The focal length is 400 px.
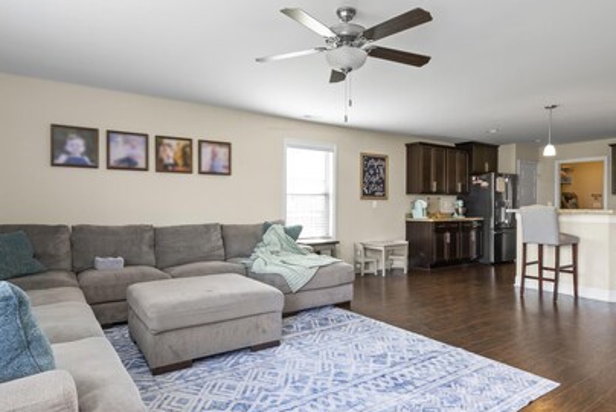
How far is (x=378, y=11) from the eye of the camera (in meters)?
2.63

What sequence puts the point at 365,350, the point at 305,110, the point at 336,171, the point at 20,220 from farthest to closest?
the point at 336,171 → the point at 305,110 → the point at 20,220 → the point at 365,350

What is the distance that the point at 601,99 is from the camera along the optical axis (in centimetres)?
474

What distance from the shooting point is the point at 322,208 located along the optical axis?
634cm

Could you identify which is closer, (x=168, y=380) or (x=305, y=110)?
(x=168, y=380)

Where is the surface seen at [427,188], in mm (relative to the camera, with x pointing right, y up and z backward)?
(2167, 311, -7173)

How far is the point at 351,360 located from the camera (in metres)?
2.82

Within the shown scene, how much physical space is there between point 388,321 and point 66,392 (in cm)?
307

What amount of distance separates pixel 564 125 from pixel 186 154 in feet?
18.7

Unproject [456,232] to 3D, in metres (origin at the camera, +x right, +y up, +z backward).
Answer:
(2.69, -0.49, -7.16)

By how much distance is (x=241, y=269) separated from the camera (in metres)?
4.35

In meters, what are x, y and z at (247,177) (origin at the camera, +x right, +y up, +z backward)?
(-0.84, 0.39, -5.53)

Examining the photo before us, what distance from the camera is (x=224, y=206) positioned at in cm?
535

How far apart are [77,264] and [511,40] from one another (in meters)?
4.43

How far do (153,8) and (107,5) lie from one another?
29 cm

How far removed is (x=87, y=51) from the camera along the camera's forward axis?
3.39 metres

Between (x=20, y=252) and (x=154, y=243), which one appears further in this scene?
(x=154, y=243)

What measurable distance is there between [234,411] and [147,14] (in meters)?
2.59

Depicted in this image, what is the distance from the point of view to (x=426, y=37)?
3037mm

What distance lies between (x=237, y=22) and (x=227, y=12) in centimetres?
13

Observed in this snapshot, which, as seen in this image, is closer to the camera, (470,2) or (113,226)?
(470,2)

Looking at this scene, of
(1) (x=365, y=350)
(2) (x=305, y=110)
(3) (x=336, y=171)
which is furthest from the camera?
(3) (x=336, y=171)

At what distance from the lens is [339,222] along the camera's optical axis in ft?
20.9
